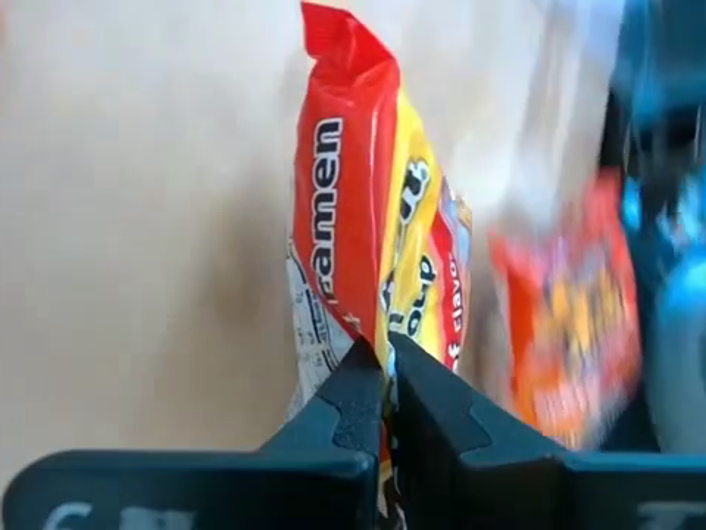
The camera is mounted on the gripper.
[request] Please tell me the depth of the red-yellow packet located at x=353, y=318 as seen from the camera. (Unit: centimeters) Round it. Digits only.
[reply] 10
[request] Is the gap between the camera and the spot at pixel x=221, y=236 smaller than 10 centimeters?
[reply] no
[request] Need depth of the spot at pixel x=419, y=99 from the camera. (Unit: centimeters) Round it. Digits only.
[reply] 23
